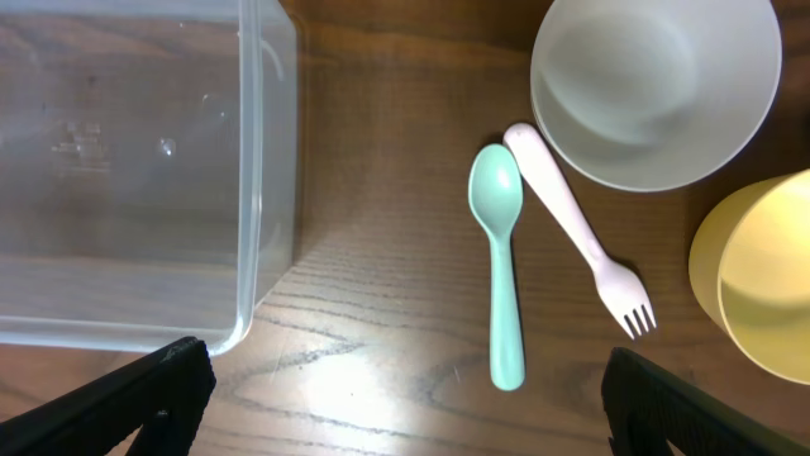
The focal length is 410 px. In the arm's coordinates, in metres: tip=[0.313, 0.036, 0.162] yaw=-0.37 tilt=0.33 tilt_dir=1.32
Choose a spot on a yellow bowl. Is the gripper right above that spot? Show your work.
Yellow bowl: at (749, 255)
Spot straight below the gripper: (413, 252)
Offset right in the image ≈ 0.209 m
Offset up in the image ≈ 0.002 m
Image right, in the arm's axes = (cos(yaw), sin(yaw)) = (cos(-0.37), sin(-0.37)) = (0.932, -0.362)
Image up, in the arm's axes = (-sin(yaw), cos(yaw)) = (0.362, 0.932)
Move = offset right × image right + offset up × image up = 0.209 × (0.932, -0.362) + 0.002 × (0.362, 0.932) = (0.196, -0.074) m
Target = tip + move = (0.313, 0.036) + (0.196, -0.074) = (0.509, -0.038) m
Length of the move = √(0.196² + (-0.074)²) = 0.210 m
Lined up (within 0.02 m)? 0.210 ≥ 0.02, so no
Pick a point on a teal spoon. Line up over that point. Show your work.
Teal spoon: at (496, 185)
Spot straight below the gripper: (413, 252)
Offset right in the image ≈ 0.051 m
Offset up in the image ≈ 0.043 m
Image right, in the arm's axes = (cos(yaw), sin(yaw)) = (cos(-0.37), sin(-0.37)) = (0.932, -0.362)
Image up, in the arm's axes = (-sin(yaw), cos(yaw)) = (0.362, 0.932)
Move = offset right × image right + offset up × image up = 0.051 × (0.932, -0.362) + 0.043 × (0.362, 0.932) = (0.063, 0.022) m
Target = tip + move = (0.313, 0.036) + (0.063, 0.022) = (0.376, 0.058) m
Length of the move = √(0.063² + 0.022²) = 0.067 m
Lined up already (within 0.02 m)? 0.067 ≥ 0.02, so no
